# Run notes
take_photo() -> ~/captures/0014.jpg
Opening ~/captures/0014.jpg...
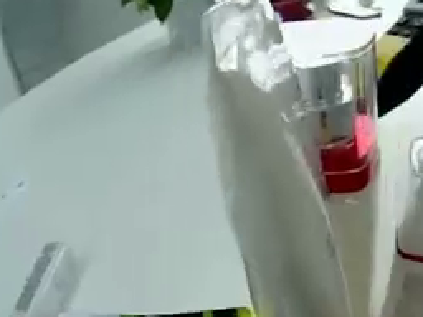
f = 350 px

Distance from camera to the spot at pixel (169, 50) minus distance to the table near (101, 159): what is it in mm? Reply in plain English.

431 millimeters more distance.

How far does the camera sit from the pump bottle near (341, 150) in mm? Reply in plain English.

101 millimeters from the camera.

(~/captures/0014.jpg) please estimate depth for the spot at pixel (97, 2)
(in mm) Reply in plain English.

Around 2486 millimeters.

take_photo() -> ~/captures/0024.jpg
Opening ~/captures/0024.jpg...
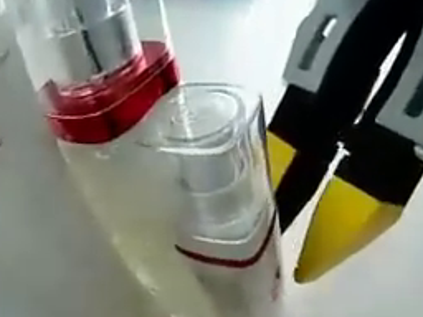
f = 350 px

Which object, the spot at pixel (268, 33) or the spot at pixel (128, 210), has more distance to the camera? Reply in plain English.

Probably the spot at pixel (268, 33).

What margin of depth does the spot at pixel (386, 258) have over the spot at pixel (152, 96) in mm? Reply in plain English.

Depth difference is 77 millimeters.

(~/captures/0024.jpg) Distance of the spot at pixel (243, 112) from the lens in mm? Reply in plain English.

Approximately 81 millimeters.

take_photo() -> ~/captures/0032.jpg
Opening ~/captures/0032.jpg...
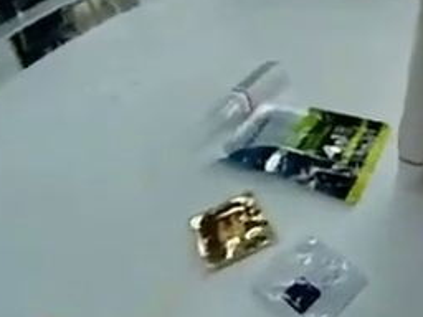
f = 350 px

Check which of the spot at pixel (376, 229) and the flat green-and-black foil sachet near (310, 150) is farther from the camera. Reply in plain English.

The flat green-and-black foil sachet near (310, 150) is farther.

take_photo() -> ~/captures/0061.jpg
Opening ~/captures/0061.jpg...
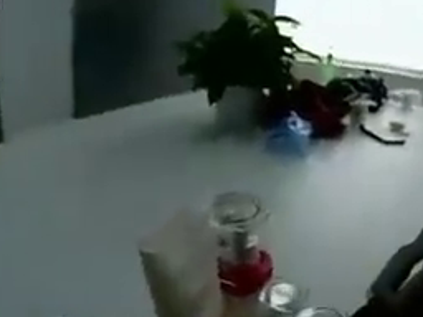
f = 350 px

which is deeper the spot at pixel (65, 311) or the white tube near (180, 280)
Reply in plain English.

The spot at pixel (65, 311), I'd say.

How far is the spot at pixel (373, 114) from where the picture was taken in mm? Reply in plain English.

Approximately 1231 millimeters.

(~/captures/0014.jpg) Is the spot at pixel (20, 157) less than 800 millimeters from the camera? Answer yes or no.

Yes

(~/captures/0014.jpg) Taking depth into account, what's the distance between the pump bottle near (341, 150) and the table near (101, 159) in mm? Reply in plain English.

Estimated: 393 millimeters.

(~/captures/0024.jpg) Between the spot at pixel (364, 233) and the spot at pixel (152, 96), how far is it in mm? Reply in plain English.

Looks like 79 millimeters.

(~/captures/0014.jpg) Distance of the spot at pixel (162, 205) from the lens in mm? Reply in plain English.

About 329 millimeters.

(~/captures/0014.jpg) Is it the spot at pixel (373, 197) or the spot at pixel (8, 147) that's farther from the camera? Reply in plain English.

That's the spot at pixel (8, 147).

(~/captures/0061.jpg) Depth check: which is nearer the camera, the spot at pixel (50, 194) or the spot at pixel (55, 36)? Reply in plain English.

The spot at pixel (50, 194).

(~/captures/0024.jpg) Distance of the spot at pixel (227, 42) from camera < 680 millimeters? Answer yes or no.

Yes

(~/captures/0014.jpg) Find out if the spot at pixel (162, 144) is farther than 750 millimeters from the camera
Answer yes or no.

No

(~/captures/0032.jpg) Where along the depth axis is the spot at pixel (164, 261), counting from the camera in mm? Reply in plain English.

About 295 millimeters.

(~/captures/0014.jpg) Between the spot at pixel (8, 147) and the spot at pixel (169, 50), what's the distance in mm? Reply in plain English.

I get 464 millimeters.

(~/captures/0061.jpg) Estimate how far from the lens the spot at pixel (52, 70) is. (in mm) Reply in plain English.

It's about 2651 millimeters away.

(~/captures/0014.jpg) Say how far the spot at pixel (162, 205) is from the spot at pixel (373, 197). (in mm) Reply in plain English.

Just about 245 millimeters.

